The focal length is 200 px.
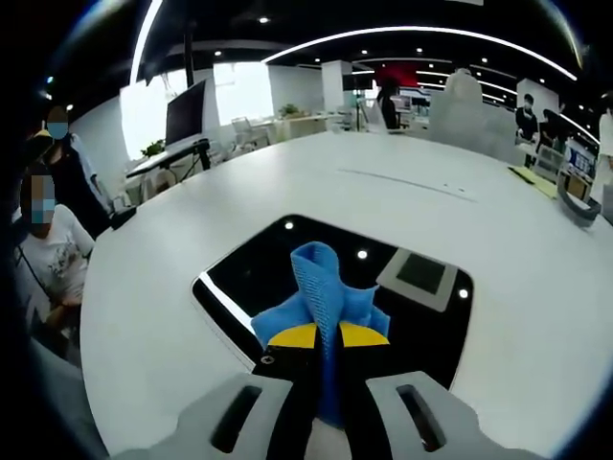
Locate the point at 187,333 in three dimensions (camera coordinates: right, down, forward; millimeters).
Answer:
(-112, 83, 132)

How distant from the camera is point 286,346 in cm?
8.0

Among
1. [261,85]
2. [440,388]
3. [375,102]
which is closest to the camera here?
[440,388]

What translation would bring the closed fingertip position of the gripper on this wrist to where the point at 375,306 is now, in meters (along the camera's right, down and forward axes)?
(0.031, -0.003, 0.013)

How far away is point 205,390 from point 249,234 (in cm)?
18.8

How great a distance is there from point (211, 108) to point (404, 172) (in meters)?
4.928

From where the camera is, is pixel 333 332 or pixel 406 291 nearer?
pixel 333 332

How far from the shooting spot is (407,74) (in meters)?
1.818

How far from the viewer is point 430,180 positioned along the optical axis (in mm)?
349

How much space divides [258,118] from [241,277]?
17.816 ft

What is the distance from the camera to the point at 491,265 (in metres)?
0.157

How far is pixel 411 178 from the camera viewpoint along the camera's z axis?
356 mm

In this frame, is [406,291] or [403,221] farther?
[403,221]

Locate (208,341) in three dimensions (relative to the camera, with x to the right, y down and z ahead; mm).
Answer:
(-87, 84, 127)

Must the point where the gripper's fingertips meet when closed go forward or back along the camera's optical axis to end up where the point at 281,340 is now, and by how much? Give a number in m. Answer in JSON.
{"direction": "back", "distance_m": 0.043}

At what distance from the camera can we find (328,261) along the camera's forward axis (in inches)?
5.60

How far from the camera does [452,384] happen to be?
0.079m

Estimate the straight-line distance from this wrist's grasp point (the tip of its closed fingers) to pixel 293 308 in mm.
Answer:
29

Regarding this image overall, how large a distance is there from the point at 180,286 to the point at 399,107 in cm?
294.6

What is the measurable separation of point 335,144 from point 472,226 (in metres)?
0.576

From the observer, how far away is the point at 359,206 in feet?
0.914

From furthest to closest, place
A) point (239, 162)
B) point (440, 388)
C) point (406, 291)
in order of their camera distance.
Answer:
1. point (239, 162)
2. point (406, 291)
3. point (440, 388)

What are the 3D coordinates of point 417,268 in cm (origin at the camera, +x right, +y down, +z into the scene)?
(8.9, 3.0, 16.6)

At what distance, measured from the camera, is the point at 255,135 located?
3.788m

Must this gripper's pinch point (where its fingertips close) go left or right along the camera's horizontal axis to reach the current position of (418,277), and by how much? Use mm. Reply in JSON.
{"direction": "right", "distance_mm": 75}

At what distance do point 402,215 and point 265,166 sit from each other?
1.293 ft

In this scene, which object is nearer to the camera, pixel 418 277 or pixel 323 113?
pixel 418 277
